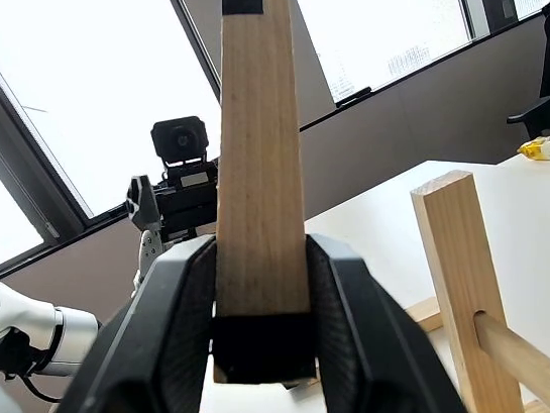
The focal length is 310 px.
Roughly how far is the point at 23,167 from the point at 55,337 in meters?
1.321

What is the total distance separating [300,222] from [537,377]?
0.554 feet

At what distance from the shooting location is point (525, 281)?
1.260ft

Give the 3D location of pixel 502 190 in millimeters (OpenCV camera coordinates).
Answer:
(444, -31, 606)

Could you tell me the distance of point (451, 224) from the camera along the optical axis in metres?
0.196

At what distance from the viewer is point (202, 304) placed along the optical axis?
78 millimetres

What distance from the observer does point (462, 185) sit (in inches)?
7.66

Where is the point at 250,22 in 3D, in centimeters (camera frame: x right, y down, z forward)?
(-0.9, -7.1, 12.3)

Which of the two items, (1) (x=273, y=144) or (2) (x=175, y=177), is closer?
(1) (x=273, y=144)

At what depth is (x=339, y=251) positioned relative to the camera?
0.081m

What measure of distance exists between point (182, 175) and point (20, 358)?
0.962ft

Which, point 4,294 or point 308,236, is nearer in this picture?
point 308,236

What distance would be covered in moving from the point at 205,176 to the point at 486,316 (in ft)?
0.732

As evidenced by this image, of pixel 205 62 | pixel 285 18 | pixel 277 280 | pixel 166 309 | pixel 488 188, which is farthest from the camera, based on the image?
pixel 205 62

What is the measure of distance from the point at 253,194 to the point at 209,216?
149 mm

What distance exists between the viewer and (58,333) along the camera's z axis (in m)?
0.350

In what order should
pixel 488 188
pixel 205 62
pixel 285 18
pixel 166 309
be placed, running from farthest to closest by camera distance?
pixel 205 62 → pixel 488 188 → pixel 285 18 → pixel 166 309

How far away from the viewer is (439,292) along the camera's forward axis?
0.210 metres

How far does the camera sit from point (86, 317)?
0.387 m

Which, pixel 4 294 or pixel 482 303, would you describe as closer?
pixel 482 303

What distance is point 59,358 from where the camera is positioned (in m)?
0.346

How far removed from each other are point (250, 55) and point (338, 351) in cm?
10.6

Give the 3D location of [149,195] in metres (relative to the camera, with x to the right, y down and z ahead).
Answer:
(-0.090, -0.008, 0.221)
